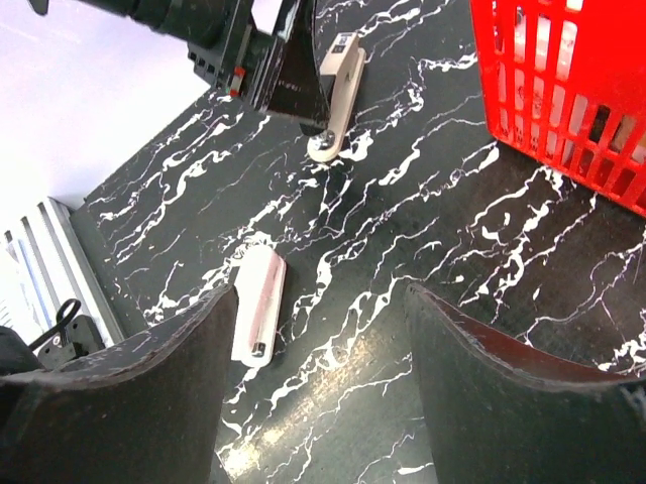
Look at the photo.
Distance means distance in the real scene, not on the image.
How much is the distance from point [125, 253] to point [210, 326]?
40.3cm

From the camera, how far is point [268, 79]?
26.7cm

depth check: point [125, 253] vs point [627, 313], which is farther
point [125, 253]

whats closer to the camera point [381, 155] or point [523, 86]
point [523, 86]

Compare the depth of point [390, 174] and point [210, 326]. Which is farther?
point [390, 174]

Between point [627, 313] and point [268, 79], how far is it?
30.9cm

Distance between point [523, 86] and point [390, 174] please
14.5cm

